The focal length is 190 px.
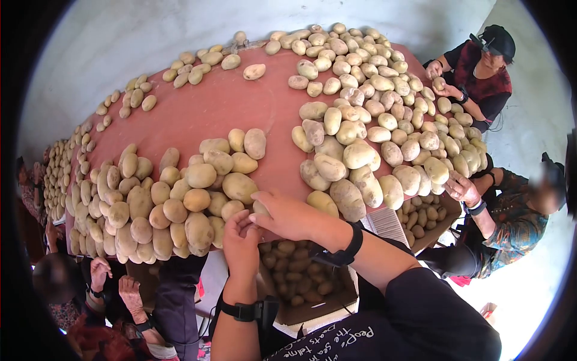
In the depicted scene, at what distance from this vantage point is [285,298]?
1.913 ft

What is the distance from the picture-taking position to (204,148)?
0.407 metres

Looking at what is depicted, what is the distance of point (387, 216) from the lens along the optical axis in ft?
2.016

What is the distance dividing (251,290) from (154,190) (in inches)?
12.04

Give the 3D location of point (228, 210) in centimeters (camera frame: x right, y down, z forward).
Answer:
(-14.3, 6.9, 35.6)

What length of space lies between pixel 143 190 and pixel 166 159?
11.1 centimetres

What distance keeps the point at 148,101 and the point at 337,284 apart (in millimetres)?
986

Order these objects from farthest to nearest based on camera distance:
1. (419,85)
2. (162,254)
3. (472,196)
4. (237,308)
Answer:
(419,85) > (472,196) > (162,254) > (237,308)

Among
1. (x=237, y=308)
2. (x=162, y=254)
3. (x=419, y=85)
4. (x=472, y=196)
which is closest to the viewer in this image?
(x=237, y=308)

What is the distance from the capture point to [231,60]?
0.522 meters

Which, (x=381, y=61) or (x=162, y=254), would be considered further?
(x=381, y=61)

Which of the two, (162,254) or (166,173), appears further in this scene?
(166,173)

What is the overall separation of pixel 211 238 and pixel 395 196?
0.428 m

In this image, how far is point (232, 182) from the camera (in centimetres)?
38.2

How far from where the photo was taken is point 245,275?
0.887 ft

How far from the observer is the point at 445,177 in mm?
380

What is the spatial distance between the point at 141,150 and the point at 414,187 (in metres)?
0.830

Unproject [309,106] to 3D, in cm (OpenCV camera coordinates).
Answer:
(3.0, -17.6, 44.5)

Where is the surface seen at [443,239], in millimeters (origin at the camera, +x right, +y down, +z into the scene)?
(852, 368, 785)

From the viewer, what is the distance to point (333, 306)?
1.722 feet

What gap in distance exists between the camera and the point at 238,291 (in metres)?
0.257

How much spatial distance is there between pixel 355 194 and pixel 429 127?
1.254 ft

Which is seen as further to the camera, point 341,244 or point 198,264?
point 198,264
